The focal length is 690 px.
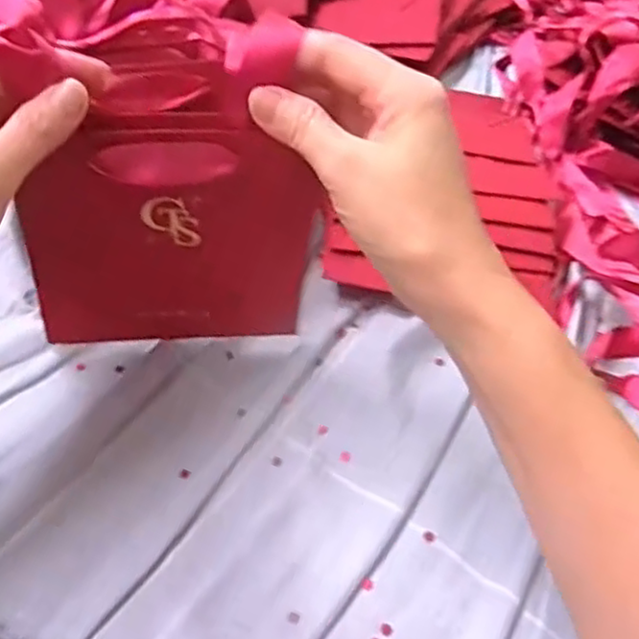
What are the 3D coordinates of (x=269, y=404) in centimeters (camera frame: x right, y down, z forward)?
(-2.9, 4.6, 38.0)

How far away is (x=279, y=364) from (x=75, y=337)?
0.378ft

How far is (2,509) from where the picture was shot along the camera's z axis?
32.0 centimetres

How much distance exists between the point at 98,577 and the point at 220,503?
65 mm

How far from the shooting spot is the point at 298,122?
0.274 m

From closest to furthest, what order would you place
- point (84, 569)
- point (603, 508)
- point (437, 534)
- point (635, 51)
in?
point (603, 508)
point (84, 569)
point (437, 534)
point (635, 51)

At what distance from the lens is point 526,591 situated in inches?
13.34

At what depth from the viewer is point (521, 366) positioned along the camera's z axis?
0.254 meters

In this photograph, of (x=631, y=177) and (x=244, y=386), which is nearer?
(x=244, y=386)

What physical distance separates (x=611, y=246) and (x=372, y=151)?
0.947ft

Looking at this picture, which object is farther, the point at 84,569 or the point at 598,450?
the point at 84,569

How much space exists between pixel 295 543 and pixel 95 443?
4.35 inches

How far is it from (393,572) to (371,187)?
0.607ft

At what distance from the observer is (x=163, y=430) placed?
14.14 inches

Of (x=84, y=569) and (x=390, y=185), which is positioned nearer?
(x=390, y=185)

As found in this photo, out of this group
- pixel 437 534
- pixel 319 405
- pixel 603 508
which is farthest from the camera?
pixel 319 405

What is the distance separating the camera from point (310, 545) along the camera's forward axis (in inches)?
13.24

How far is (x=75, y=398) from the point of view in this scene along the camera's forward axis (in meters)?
0.362

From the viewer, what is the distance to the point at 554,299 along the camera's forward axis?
451 millimetres

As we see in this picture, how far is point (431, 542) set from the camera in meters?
0.348

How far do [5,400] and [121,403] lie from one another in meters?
0.062

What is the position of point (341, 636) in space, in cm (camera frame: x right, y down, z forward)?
(0.8, 13.7, 31.4)

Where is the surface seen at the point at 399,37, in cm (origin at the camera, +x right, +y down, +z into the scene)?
(6.8, -24.6, 59.7)
